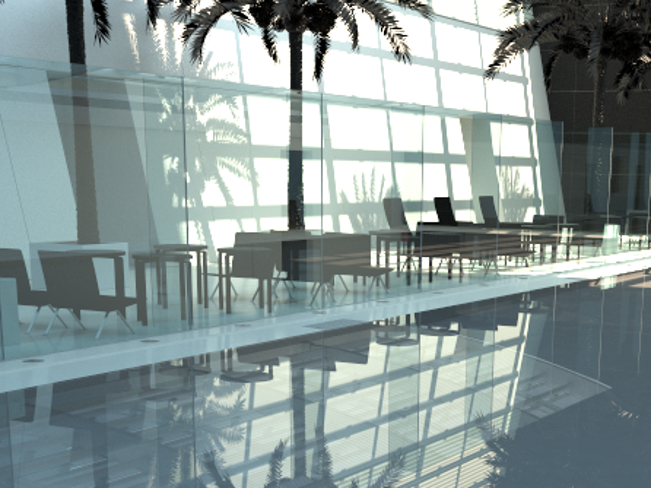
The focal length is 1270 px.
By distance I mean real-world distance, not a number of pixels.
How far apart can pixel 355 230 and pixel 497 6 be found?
2328cm

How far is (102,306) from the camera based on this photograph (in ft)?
43.2

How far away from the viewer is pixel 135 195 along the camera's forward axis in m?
13.6

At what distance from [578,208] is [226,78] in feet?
24.2

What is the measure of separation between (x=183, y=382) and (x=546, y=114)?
105 ft

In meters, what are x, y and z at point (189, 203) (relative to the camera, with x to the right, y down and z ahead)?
(-1.46, -0.40, 14.37)

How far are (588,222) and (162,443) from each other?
1822cm

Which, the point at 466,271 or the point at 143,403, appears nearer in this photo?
the point at 143,403

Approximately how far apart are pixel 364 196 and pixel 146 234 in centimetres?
465

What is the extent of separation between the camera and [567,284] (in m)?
21.7

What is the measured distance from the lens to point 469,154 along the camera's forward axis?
20.6 meters

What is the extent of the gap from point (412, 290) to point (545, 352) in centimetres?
598

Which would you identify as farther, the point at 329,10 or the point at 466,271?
the point at 329,10

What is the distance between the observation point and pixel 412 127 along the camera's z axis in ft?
61.9

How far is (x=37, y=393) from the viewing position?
414 inches

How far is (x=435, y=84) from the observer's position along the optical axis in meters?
34.9

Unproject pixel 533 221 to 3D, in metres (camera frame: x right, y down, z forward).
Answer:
(3.68, -0.40, 23.03)

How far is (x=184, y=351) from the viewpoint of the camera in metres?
13.0

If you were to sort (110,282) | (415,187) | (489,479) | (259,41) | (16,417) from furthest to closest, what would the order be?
(259,41)
(415,187)
(110,282)
(16,417)
(489,479)

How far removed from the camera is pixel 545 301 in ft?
61.1

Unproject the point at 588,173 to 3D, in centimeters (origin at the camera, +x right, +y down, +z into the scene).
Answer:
(512, -136, 2539)

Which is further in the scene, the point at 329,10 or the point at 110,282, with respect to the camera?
the point at 329,10

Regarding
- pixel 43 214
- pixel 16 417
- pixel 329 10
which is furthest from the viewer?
pixel 329 10
